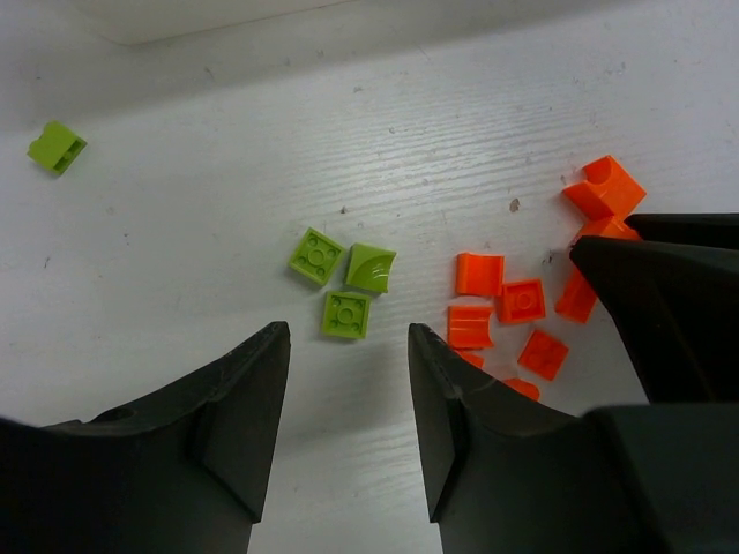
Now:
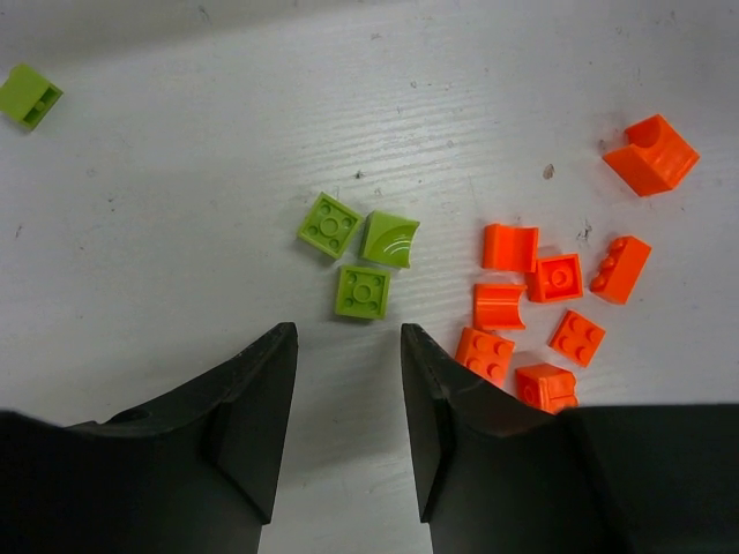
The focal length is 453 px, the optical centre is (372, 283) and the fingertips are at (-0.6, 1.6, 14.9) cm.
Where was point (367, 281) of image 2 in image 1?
[349, 305]
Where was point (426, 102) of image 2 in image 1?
[403, 145]
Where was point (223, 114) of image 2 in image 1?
[225, 159]
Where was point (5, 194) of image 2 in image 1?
[36, 230]
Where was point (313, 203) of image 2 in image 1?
[302, 236]
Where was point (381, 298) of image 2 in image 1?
[362, 320]
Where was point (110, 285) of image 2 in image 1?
[124, 309]
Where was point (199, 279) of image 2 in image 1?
[202, 304]
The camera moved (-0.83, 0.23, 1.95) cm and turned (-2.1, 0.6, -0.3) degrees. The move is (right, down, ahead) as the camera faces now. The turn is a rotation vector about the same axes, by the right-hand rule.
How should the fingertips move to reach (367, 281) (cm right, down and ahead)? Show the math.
Match in image 1: (349, 305)
Lens distortion: small
Corrected for the turn = (349, 305) rotated by (2.1, -0.6, 0.3) degrees = (344, 288)
Disparity in x = 344 - 367 = -23 px
Pixels from centre = 344 - 372 = -28 px
Depth = (focal length * move right - pixels from centre * move ahead) / disparity = (453 * (-0.83) - (-28) * 1.95) / (-23) = (-375.99 - (-54.6)) / (-23) = -321.39 / (-23) = 14.0 cm
Right of the camera = (x - centre x) * depth / focal length = (367 - 372) * 14.0 / 453 = -0.2 cm
Down from the camera = (y - centre y) * depth / focal length = (281 - 283) * 14.0 / 453 = -0.1 cm
From the fingertips = (right, down, depth) - fingertips = (-0.2, -0.1, 14.0) - (-0.6, 1.6, 14.9) = (0.4, -1.7, -0.9) cm
If I closed now, would that point be between the fingertips? maybe
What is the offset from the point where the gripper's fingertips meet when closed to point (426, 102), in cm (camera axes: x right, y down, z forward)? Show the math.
Match in image 1: (403, 145)
Lens distortion: small
Corrected for the turn = (403, 145) rotated by (2.1, -0.6, 0.3) degrees = (399, 127)
Disparity in x = 399 - 426 = -27 px
Pixels from centre = 399 - 372 = 27 px
Depth = (focal length * move right - pixels from centre * move ahead) / disparity = (453 * (-0.83) - 27 * 1.95) / (-27) = (-375.99 - 52.65) / (-27) = -428.64 / (-27) = 15.9 cm
Right of the camera = (x - centre x) * depth / focal length = (426 - 372) * 15.9 / 453 = 1.9 cm
Down from the camera = (y - centre y) * depth / focal length = (102 - 283) * 15.9 / 453 = -6.4 cm
From the fingertips = (right, down, depth) - fingertips = (1.9, -6.4, 15.9) - (-0.6, 1.6, 14.9) = (2.5, -8.0, 1.0) cm
If I closed now, would that point be between the fingertips? no
